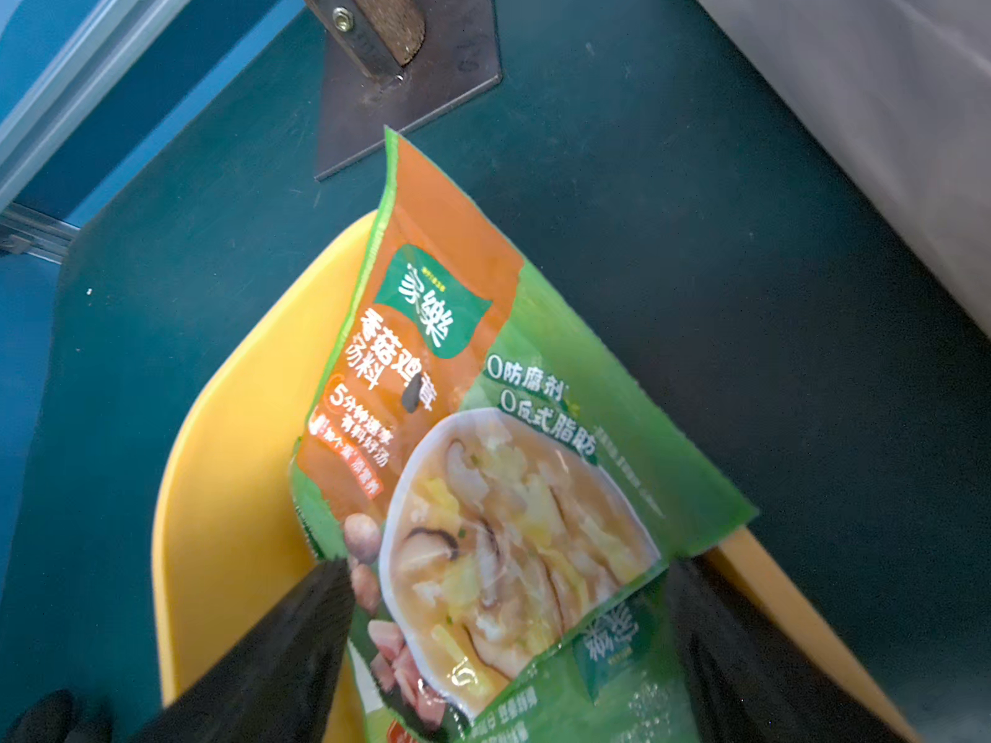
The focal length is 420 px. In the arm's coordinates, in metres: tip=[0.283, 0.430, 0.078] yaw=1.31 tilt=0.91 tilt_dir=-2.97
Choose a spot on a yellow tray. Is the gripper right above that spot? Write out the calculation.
Yellow tray: pixel (230, 555)
Spot straight below the gripper: (589, 561)
Offset right in the image ~ -0.138 m
Offset up in the image ~ -0.003 m
Image right, in the arm's axes = (cos(yaw), sin(yaw)) = (cos(1.31), sin(1.31)) = (0.258, 0.966)
Image up, in the arm's axes = (-sin(yaw), cos(yaw)) = (-0.966, 0.258)
Move = offset right * image right + offset up * image up = -0.138 * (0.258, 0.966) + (-0.003) * (-0.966, 0.258) = (-0.033, -0.134) m
New position = tip + move = (0.283, 0.430) + (-0.033, -0.134) = (0.250, 0.296) m
Length of the move = sqrt((-0.033)**2 + (-0.134)**2) = 0.138 m
Lined up (within 0.02 m)? 0.138 >= 0.02, so no
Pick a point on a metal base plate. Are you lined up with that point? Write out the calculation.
Metal base plate: pixel (453, 68)
Spot straight below the gripper: (589, 561)
Offset right in the image ~ -0.067 m
Offset up in the image ~ 0.256 m
Image right, in the arm's axes = (cos(yaw), sin(yaw)) = (cos(1.31), sin(1.31)) = (0.258, 0.966)
Image up, in the arm's axes = (-sin(yaw), cos(yaw)) = (-0.966, 0.258)
Move = offset right * image right + offset up * image up = -0.067 * (0.258, 0.966) + 0.256 * (-0.966, 0.258) = (-0.265, 0.001) m
New position = tip + move = (0.283, 0.430) + (-0.265, 0.001) = (0.018, 0.431) m
Length of the move = sqrt((-0.265)**2 + 0.001**2) = 0.265 m
Lined up (within 0.02 m)? 0.265 >= 0.02, so no
